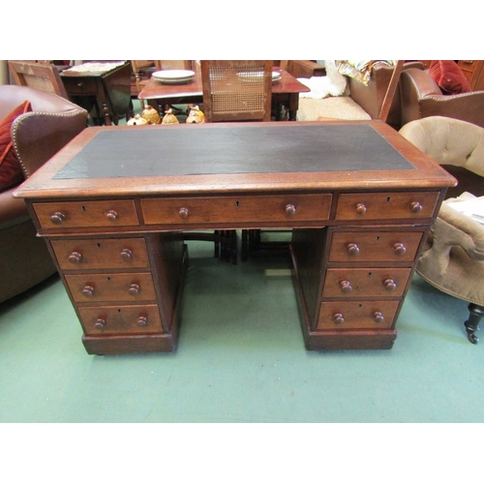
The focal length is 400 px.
In camera coordinates, the white plate @ (x=173, y=75) has a depth of 2.38 meters.
Taking its longest dimension, the white plate @ (x=173, y=75) measures about 0.24 meters.
End to end, the desk drawer @ (x=236, y=209) spans about 0.61 meters.
The Euclidean distance from the desk drawer @ (x=236, y=209) to the white plate @ (x=173, y=75) measures 1.43 meters.
